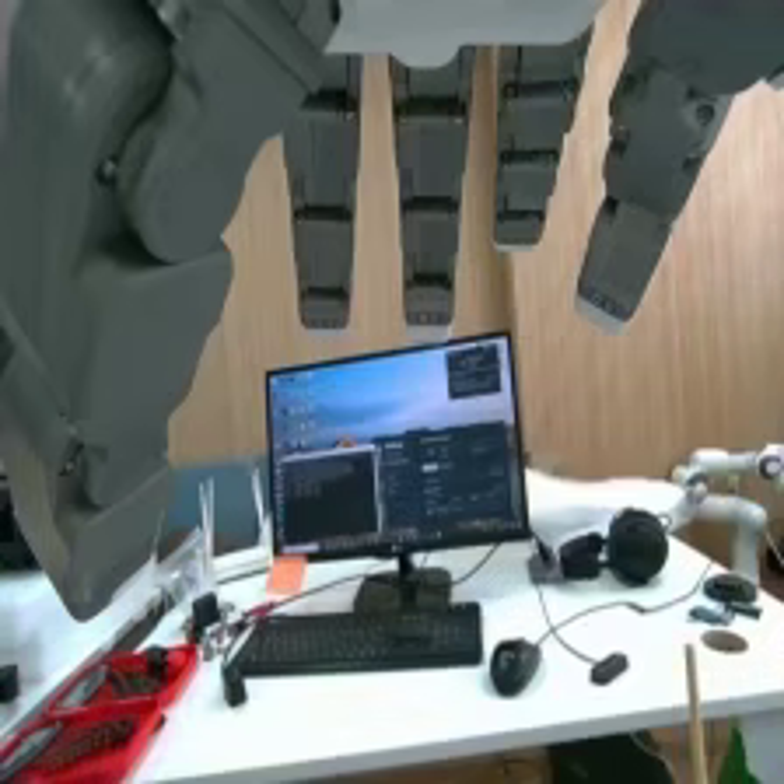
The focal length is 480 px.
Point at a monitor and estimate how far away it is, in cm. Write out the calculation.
Position in the image: (411, 449)
Edge pixels: (271, 472), (518, 447)
Size in pixels = sqrt((518 - 271)**2 + (472 - 447)**2) = 248 px
Physical size ~ 52.9 cm
Depth = focal length * physical size / size in pixels = 480 * 52.9 / 248 = 102.4 cm
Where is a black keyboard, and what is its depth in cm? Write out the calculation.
Position in the image: (453, 635)
Edge pixels: (239, 651), (480, 633)
Size in pixels = sqrt((480 - 239)**2 + (651 - 633)**2) = 242 px
Physical size ~ 43.3 cm
Depth = focal length * physical size / size in pixels = 480 * 43.3 / 242 = 85.9 cm
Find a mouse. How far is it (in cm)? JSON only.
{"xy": [516, 663], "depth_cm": 69.4}
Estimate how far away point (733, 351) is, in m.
2.481
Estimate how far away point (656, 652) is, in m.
0.725
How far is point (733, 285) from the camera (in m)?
2.472
